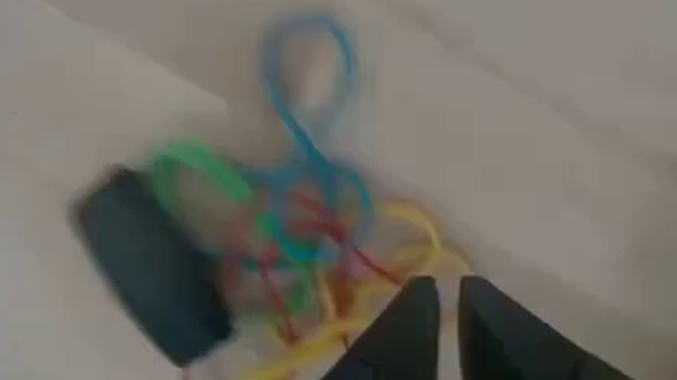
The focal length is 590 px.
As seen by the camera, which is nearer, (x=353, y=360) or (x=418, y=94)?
(x=353, y=360)

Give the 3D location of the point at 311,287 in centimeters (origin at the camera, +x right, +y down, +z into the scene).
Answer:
(-0.8, 3.0, 18.5)

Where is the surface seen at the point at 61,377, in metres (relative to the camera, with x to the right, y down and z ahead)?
(-0.093, 0.063, 0.205)

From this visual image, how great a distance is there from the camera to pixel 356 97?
173 millimetres

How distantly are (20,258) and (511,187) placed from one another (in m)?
0.155

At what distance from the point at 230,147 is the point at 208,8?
0.039 metres

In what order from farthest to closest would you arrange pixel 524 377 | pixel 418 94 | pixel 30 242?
pixel 30 242, pixel 418 94, pixel 524 377

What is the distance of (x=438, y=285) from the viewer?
0.092 m

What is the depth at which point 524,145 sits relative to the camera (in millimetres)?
173

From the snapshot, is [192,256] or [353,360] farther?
[192,256]

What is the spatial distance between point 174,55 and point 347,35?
0.164 feet

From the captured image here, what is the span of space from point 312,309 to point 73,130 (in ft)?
0.293

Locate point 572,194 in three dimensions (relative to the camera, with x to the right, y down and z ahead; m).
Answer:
(0.071, 0.001, 0.176)

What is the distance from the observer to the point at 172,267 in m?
0.175

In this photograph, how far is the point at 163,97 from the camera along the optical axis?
177 mm

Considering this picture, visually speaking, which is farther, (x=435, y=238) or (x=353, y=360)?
(x=435, y=238)

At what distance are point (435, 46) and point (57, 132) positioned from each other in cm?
11.4

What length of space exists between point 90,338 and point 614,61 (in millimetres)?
185

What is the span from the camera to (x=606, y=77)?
0.544ft

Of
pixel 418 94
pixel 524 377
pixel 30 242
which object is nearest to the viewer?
pixel 524 377

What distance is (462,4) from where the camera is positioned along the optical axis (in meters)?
0.164

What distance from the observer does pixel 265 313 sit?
0.620 ft

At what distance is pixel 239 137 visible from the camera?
7.02 inches
